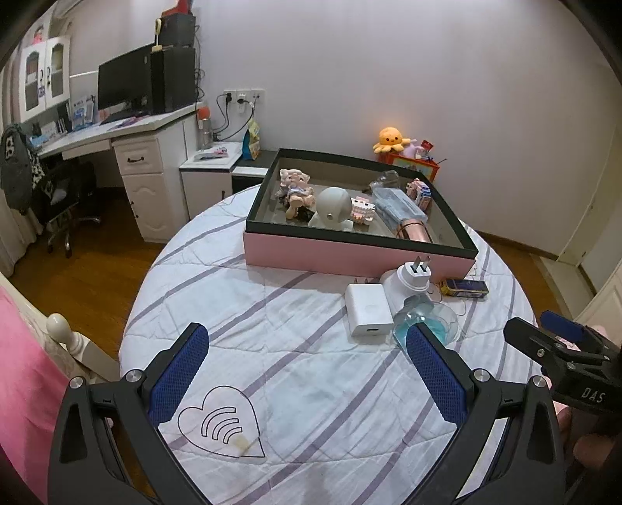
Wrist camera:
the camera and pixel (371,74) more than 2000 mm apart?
no
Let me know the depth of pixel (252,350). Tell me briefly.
Seen from the camera, pixel (252,350) lies at a depth of 195 mm.
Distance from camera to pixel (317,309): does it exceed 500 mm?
no
